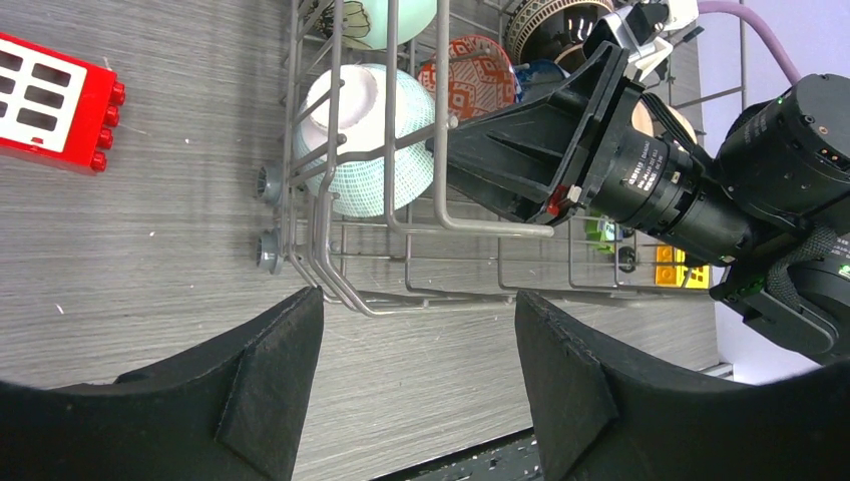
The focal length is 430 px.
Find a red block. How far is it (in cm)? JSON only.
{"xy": [63, 95], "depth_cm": 25.5}
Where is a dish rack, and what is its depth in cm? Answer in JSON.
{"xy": [538, 258], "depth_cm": 51.5}
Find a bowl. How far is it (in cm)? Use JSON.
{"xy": [358, 24], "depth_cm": 31.2}
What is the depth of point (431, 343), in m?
0.426
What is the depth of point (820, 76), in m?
0.204
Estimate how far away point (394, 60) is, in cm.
18.7
